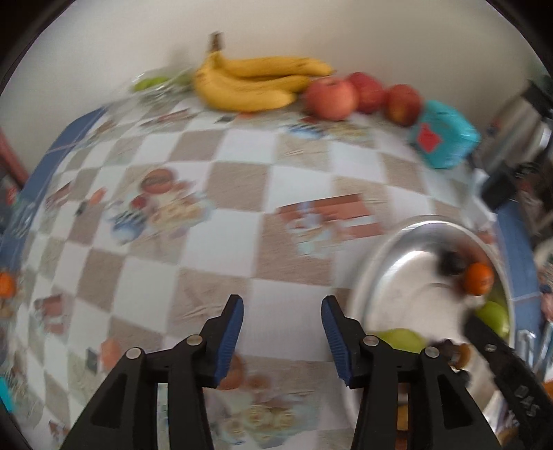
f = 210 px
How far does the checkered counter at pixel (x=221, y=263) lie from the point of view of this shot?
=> Close to 172 millimetres.
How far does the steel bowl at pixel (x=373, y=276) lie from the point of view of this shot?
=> Close to 145 millimetres.
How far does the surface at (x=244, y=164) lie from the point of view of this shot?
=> Close to 215 millimetres.
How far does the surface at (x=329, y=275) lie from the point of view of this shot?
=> Close to 171 millimetres.
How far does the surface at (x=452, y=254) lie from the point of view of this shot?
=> Close to 167 millimetres.
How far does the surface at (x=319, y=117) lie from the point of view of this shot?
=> Close to 264 millimetres.
